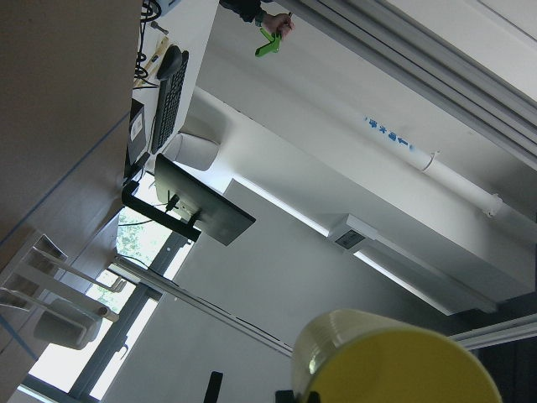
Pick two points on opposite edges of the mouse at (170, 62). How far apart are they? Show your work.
Real span ≈ 9.6 cm
Opposite edges: (164, 79), (177, 47)
Apparent span = √((177 - 164)² + (79 - 47)²) = 35 px
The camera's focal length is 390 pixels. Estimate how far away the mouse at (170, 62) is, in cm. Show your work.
Depth = focal length × real span / apparent span = 390 × 9.6 / 35 = 107.0 cm
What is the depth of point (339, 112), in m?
2.54
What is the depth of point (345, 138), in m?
2.57
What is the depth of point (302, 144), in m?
2.44
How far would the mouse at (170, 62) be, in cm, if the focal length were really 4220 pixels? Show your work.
Depth = focal length × real span / apparent span = 4220 × 9.6 / 35 = 1157.5 cm
